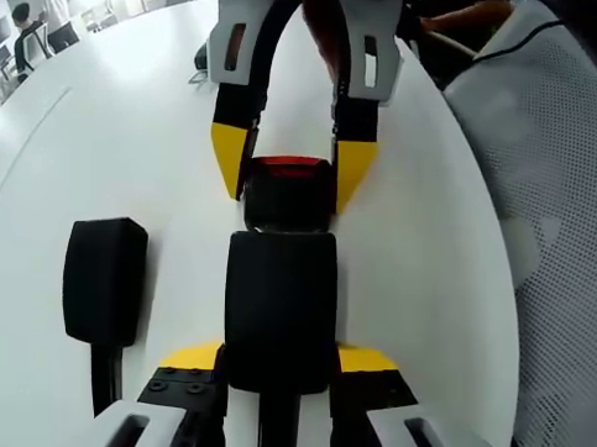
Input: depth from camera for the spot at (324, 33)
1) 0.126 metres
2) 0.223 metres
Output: 1
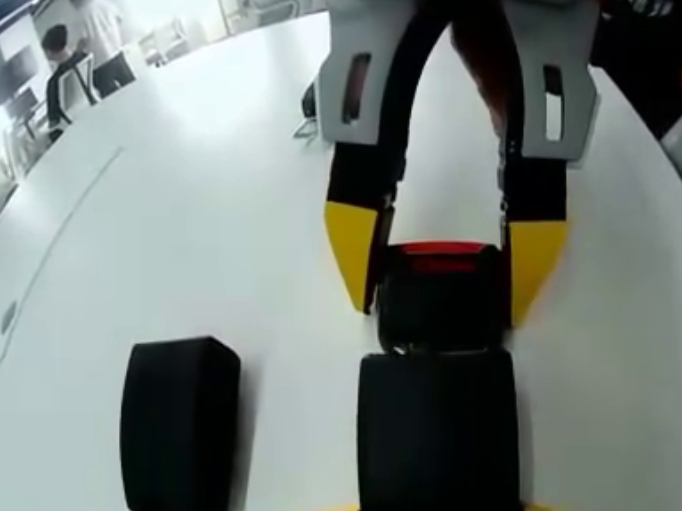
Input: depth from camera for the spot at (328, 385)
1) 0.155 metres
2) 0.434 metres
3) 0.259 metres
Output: 1
